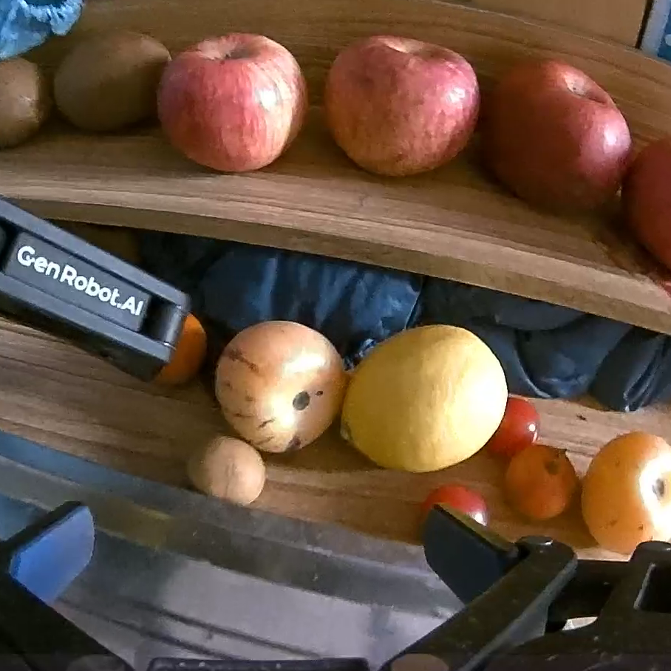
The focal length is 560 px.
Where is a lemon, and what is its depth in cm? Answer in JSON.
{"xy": [424, 395], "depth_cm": 18.5}
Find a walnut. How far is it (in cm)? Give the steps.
Location: (227, 467)
Edge pixels: (193, 457), (265, 481)
Span in pixels = √((265 − 193)² + (481 − 457)²) = 76 px
Physical span ≈ 2.8 cm
Distance = focal length × physical span / span in pixels = 560 × 2.8 / 76 = 20.6 cm
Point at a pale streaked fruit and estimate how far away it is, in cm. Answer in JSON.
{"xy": [280, 386], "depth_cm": 19.5}
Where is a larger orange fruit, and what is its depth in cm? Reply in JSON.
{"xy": [635, 489], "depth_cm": 16.8}
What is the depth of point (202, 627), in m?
0.181
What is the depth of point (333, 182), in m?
0.224
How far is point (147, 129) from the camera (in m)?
0.258
